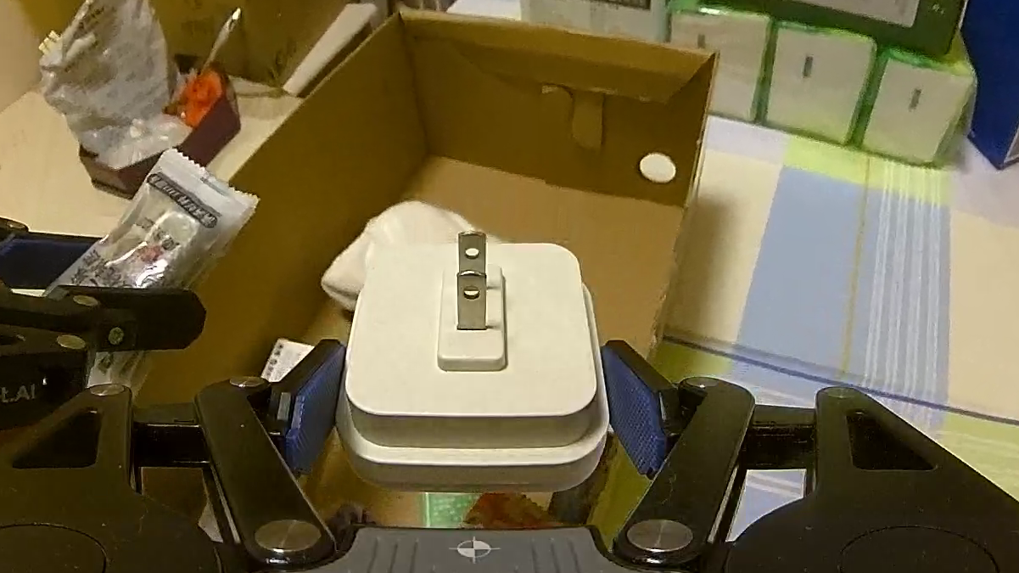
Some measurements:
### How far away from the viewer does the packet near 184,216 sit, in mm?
192 millimeters.

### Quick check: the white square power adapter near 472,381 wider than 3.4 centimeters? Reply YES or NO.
YES.

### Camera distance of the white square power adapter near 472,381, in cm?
12 centimeters.

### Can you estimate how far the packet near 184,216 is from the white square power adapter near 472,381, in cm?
12 centimeters.

